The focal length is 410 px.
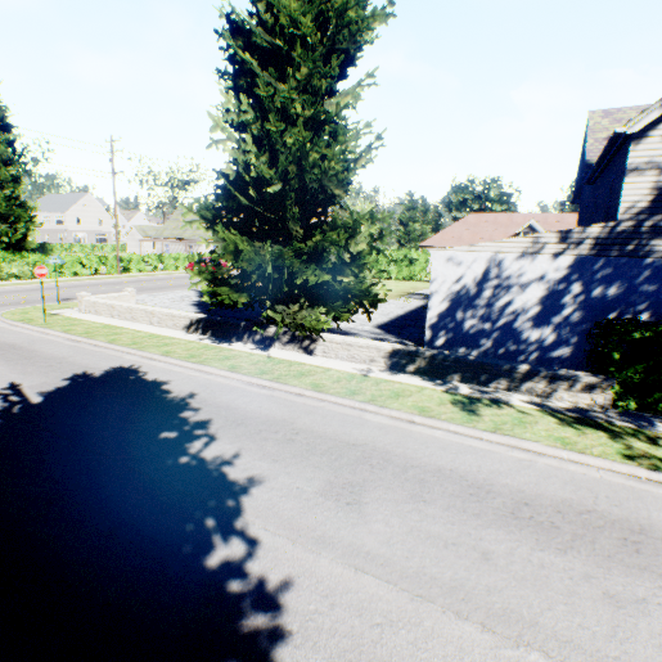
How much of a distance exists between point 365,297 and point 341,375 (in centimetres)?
322

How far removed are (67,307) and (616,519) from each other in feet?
71.8

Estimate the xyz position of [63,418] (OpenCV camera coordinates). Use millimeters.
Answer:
(-5467, 1788, 8056)

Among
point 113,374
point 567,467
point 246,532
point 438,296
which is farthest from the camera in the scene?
point 438,296

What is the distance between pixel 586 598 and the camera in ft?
15.5

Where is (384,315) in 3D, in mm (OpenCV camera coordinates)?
(2756, -810, 21647)

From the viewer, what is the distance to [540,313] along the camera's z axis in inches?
530

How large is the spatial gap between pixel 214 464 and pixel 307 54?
11.4 m

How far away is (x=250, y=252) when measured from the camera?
473 inches

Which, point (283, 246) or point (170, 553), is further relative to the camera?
point (283, 246)

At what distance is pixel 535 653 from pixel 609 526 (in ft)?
9.01

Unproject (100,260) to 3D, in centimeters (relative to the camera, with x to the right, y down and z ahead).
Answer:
(-2038, -625, 3485)

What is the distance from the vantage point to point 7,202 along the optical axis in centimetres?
3655

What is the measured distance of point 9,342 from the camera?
43.6 feet

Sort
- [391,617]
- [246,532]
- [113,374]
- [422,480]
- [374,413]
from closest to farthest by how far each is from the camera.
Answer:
[391,617], [246,532], [422,480], [374,413], [113,374]

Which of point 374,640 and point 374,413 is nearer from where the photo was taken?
point 374,640

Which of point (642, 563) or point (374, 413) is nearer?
point (642, 563)

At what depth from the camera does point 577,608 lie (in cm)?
459

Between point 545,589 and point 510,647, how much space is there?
3.26 ft

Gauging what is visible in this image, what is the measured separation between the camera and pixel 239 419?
336 inches

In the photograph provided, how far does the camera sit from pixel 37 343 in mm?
13328

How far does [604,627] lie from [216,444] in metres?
5.79

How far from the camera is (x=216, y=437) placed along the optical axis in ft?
25.3
